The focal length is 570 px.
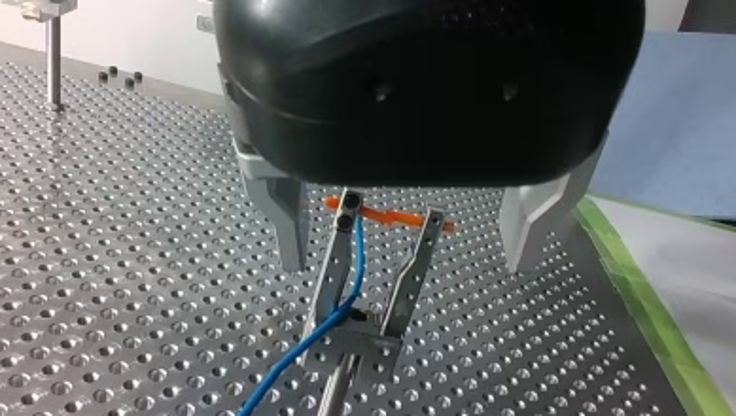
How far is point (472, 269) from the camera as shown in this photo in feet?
1.595

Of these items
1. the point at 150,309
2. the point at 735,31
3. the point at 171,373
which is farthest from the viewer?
the point at 735,31

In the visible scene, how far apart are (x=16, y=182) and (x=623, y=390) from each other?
0.461 m

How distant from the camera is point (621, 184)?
84.0cm

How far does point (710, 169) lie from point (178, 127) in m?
0.760

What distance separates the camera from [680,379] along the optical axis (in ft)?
1.372

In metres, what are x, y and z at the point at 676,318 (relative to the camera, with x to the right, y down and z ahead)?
(0.270, 0.097, 0.503)

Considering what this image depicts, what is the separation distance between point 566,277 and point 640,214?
272mm

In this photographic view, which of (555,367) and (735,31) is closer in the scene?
(555,367)

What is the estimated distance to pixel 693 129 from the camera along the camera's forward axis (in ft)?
3.056

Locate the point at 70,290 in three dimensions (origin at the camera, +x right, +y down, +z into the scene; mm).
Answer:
(-177, 49, 342)

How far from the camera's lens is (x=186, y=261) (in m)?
0.395

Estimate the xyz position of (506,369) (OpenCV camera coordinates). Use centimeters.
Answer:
(9.1, 10.7, 37.7)

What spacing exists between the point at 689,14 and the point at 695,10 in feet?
0.050

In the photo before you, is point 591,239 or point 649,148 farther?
point 649,148

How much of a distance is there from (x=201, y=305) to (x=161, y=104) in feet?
1.167

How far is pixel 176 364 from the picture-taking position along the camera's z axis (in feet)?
1.024

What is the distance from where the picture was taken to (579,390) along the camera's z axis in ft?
1.239

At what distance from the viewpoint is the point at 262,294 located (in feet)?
1.260

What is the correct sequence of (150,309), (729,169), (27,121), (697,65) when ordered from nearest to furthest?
(150,309) < (27,121) < (729,169) < (697,65)

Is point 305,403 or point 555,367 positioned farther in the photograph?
point 555,367

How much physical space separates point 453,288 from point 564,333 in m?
0.090

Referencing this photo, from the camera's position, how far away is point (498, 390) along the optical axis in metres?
0.363
